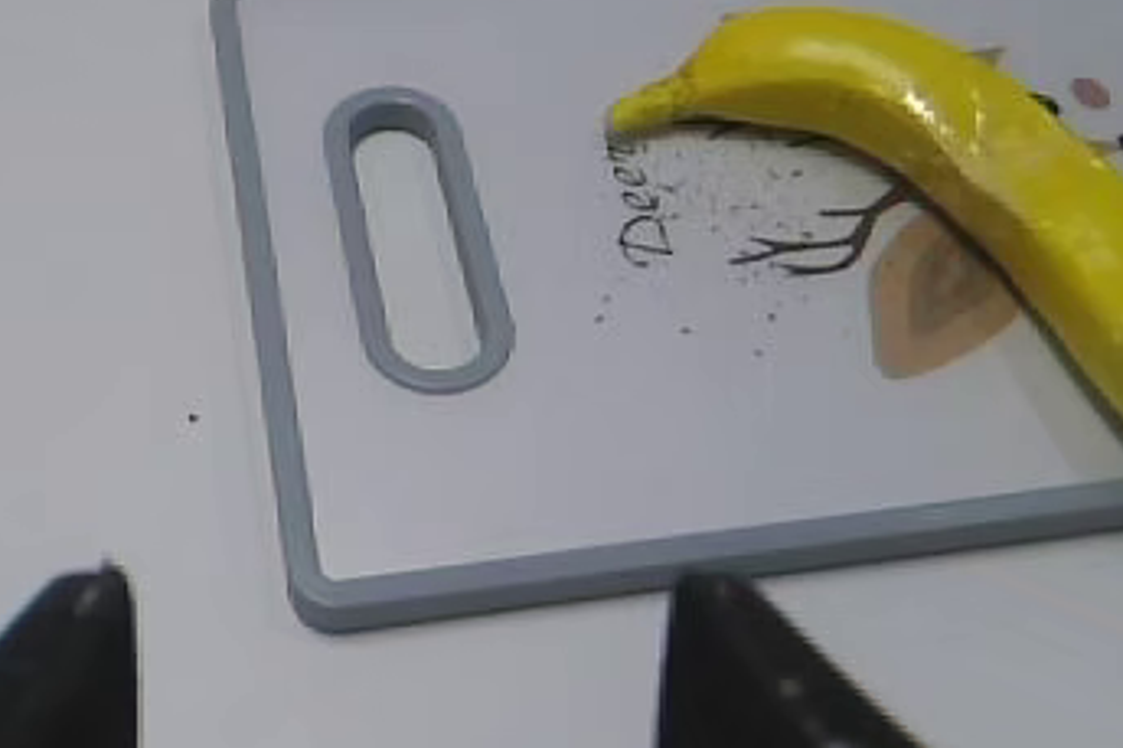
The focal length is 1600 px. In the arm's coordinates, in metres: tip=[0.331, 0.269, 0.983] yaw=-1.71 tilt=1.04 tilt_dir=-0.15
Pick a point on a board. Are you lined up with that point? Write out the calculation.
Board: pixel (295, 347)
Where the gripper would land if lowered straight down: below the image
Gap right in the image ≈ -0.018 m
Gap up in the image ≈ 0.197 m
Image right, in the arm's axes = (cos(yaw), sin(yaw)) = (cos(-1.71), sin(-1.71)) = (-0.139, -0.990)
Image up, in the arm's axes = (-sin(yaw), cos(yaw)) = (0.990, -0.139)
Move = gap right × image right + gap up × image up = -0.018 × (-0.139, -0.990) + 0.197 × (0.990, -0.139) = (0.198, -0.010) m
Goal = tip + move = (0.331, 0.269) + (0.198, -0.010) = (0.529, 0.259) m
Length of the move = √(0.198² + (-0.010)²) = 0.198 m
Lined up (within 0.02 m)? 0.198 ≥ 0.02, so no
